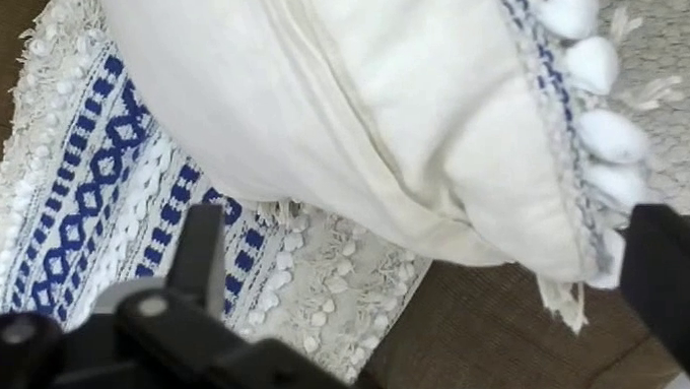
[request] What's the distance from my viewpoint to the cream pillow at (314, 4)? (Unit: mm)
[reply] 239 mm.
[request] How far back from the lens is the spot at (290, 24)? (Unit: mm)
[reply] 240 mm.
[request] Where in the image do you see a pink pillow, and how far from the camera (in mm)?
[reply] I can't see the pink pillow here.
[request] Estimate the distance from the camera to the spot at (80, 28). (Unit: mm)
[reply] 660 mm.
